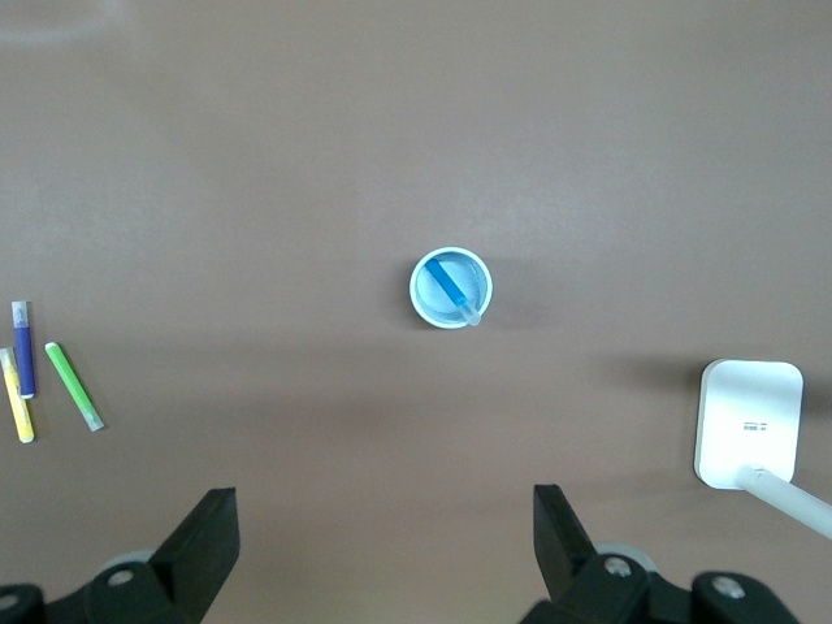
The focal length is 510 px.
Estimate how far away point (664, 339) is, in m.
0.645
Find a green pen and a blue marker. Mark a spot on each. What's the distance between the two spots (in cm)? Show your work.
Green pen: at (53, 350), depth: about 66.7 cm
Blue marker: at (472, 317), depth: about 55.3 cm
Offset in the image plane: about 54.9 cm
Depth offset = 66.7 - 55.3 = 11.4 cm
Total distance = sqrt(offset in the image plane^2 + depth offset^2) = sqrt(54.9^2 + 11.4^2) = 56.1 cm
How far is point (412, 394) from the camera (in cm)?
66.6
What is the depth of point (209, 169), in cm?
64.7
